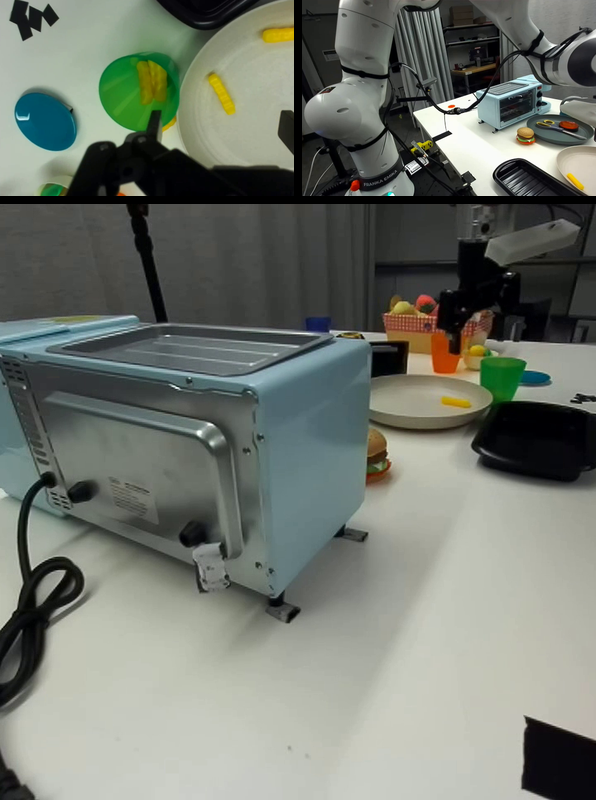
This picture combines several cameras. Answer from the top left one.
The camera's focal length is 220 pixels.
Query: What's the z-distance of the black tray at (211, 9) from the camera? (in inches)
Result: 9.4 inches from the camera.
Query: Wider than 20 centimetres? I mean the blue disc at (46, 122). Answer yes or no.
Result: No
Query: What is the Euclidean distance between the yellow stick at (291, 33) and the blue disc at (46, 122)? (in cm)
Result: Just about 34.7 centimetres.
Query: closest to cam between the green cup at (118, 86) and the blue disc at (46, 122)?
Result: Looks like the green cup.
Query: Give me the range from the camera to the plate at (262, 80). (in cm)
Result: That's 25.8 centimetres.
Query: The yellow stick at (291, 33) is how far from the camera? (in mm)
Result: Roughly 225 millimetres.
